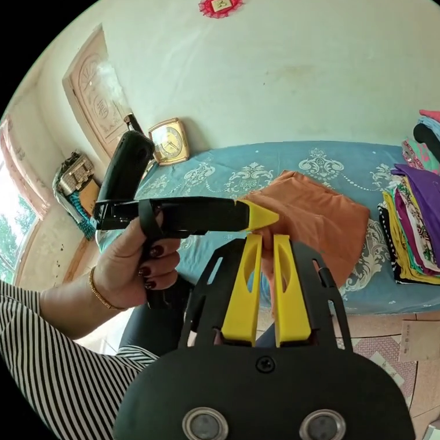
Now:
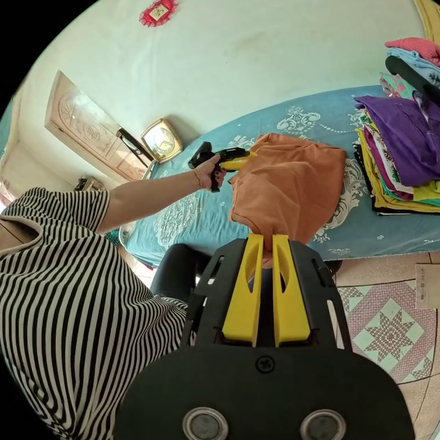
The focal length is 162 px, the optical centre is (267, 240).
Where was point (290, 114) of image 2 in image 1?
[312, 156]
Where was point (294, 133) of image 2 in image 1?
[317, 177]
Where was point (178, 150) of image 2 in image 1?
[183, 157]
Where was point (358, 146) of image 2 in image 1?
[384, 210]
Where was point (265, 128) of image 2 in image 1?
[285, 164]
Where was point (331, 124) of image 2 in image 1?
[354, 178]
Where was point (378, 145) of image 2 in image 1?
[412, 218]
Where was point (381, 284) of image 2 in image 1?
[369, 337]
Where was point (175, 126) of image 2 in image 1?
[188, 131]
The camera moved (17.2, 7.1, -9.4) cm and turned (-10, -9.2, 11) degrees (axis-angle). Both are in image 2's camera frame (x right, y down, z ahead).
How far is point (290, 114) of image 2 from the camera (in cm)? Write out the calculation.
Match in image 1: (312, 156)
Lens distortion: too large to triangulate
Estimated depth ≈ 93.1 cm
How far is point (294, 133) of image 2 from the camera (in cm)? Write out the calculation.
Match in image 1: (317, 177)
Lens distortion: too large to triangulate
Estimated depth ≈ 83.5 cm
